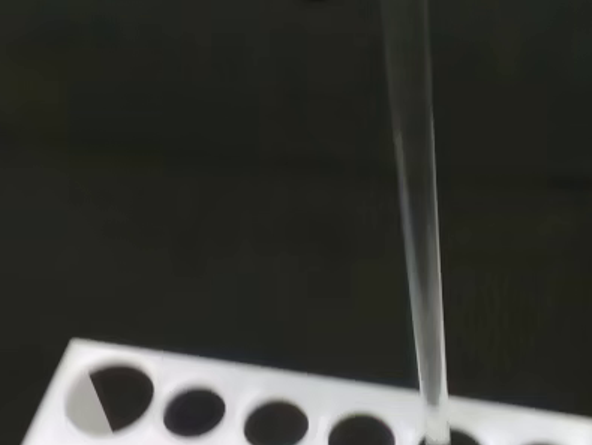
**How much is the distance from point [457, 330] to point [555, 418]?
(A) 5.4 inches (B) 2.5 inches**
A

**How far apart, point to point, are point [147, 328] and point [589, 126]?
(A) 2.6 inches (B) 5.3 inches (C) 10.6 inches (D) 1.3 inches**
C

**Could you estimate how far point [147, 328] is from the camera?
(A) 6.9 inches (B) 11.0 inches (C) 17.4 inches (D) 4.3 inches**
C

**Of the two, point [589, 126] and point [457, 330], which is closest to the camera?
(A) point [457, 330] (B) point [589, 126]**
A

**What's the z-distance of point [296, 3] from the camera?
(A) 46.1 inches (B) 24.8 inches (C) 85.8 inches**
B

